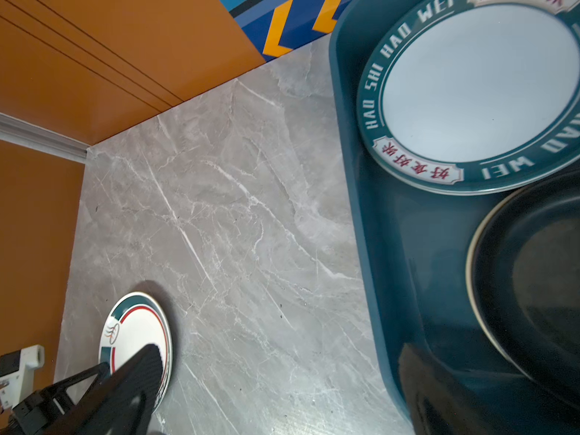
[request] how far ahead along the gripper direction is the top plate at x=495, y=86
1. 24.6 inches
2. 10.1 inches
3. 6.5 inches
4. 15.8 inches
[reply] 3
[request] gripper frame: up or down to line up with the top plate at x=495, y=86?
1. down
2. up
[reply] 2
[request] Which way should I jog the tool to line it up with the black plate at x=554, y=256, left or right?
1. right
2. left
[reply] 1
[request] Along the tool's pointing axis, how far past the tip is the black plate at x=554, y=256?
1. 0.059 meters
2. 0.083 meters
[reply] 2
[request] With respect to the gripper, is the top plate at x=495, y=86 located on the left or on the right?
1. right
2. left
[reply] 1
